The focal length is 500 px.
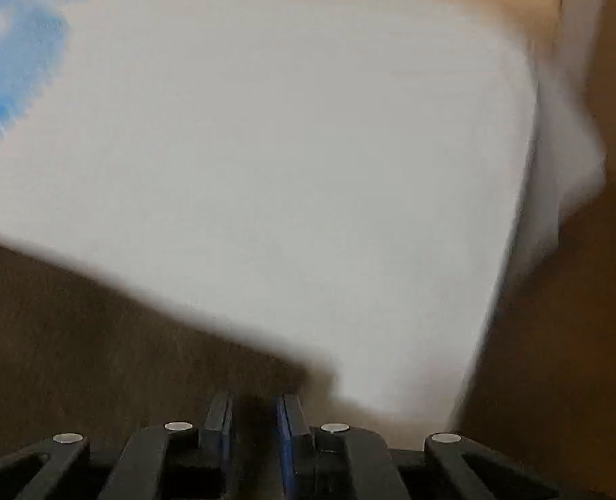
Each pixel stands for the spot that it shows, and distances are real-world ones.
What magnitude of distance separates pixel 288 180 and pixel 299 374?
11.4 cm

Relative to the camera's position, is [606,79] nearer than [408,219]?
No

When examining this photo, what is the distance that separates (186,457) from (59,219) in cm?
25.0

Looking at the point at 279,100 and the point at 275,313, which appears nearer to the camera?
the point at 275,313

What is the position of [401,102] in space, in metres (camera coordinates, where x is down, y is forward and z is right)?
(-0.093, 0.308, 0.060)

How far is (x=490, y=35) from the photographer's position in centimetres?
34.4

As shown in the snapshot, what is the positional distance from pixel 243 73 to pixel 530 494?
1.088 ft

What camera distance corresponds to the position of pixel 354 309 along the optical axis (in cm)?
23.3

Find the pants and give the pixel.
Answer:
(71, 345)

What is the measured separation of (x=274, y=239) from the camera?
260 mm

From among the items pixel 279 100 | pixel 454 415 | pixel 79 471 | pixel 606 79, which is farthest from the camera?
pixel 606 79

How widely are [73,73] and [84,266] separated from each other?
21.9cm

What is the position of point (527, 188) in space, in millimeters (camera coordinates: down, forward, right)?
(-37, 271, 127)

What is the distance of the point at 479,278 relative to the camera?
23.5 cm

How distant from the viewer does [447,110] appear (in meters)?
0.30

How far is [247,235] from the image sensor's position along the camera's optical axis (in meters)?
0.26

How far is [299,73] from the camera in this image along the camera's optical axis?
33.7cm

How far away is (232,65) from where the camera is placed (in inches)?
13.89
